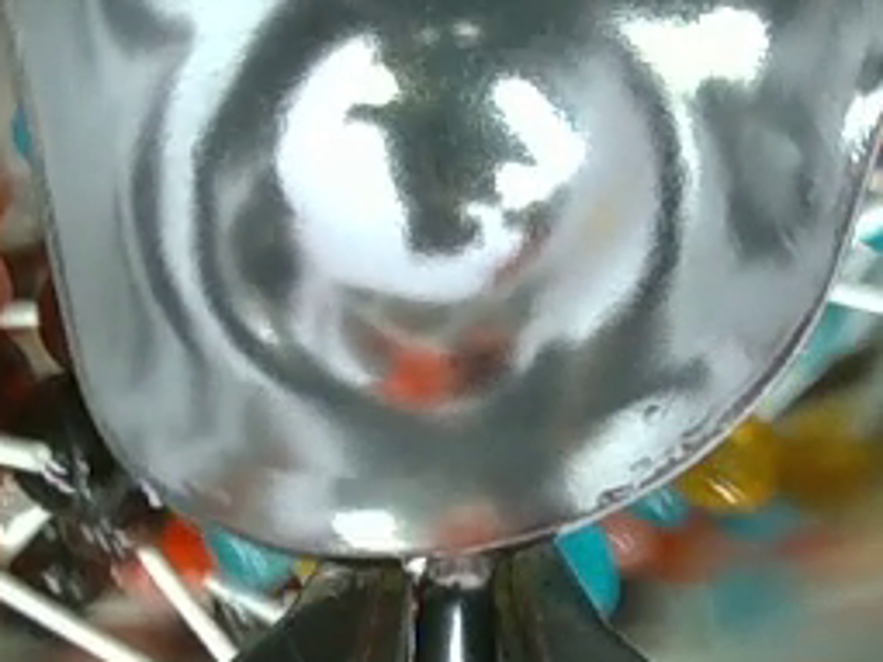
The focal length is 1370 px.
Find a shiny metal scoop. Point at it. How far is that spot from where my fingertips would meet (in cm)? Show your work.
Where the fingertips would meet: pixel (454, 539), depth: about 14.9 cm
Shiny metal scoop: pixel (451, 181), depth: about 10.8 cm
Ahead = object depth - fingertip depth = 10.8 - 14.9 = -4.1 cm
Right of the fingertips: about 0.0 cm
Down from the fingertips: about -3.3 cm
Distance = sqrt(ahead^2 + right^2 + down^2) = sqrt((-4.1)^2 + 0.0^2 + (-3.3)^2) = 5.3 cm
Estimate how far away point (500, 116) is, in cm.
10.7
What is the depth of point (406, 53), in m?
0.104
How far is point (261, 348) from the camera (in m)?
0.110
